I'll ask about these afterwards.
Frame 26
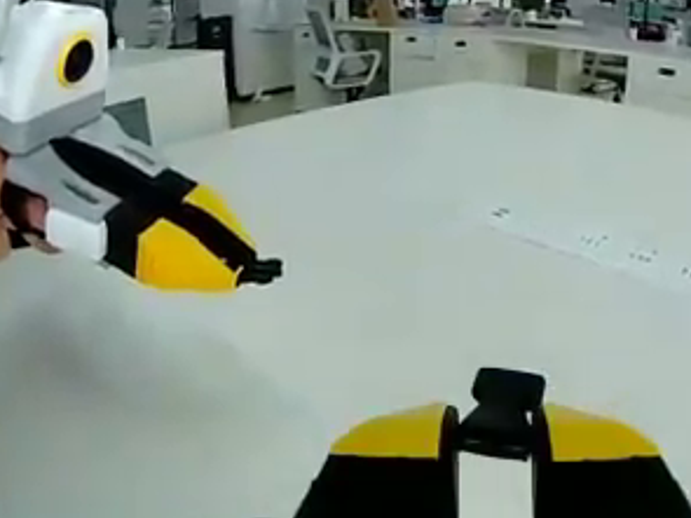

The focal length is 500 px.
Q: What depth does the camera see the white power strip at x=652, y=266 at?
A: About 304 millimeters.
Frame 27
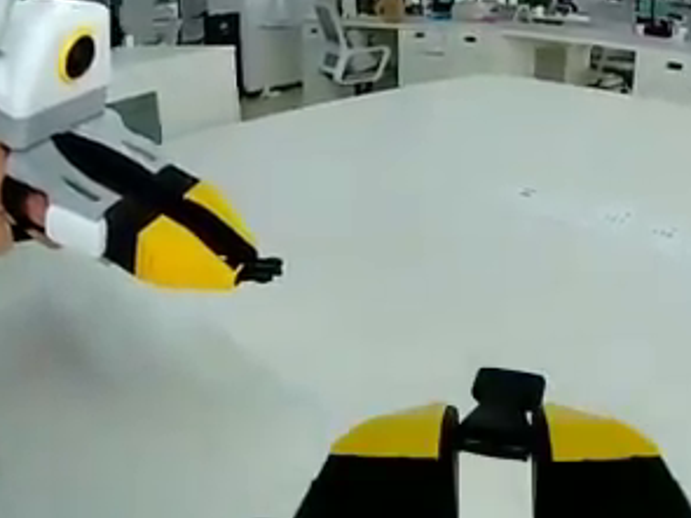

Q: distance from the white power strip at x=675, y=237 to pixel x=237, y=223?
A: About 311 millimeters.
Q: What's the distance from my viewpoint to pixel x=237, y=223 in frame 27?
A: About 261 millimeters.
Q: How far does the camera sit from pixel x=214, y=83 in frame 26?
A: About 2049 millimeters.
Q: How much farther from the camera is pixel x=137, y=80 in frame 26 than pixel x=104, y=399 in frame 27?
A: 1631 millimeters.
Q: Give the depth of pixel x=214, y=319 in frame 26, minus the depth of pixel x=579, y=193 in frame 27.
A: -95 millimeters.
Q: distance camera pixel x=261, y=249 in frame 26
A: About 390 millimeters.
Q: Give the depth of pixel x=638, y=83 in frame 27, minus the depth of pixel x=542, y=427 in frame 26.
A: 1766 millimeters.
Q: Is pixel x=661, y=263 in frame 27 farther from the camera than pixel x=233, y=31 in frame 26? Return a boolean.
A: False
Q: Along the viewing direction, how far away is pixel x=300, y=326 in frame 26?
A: About 297 millimeters.
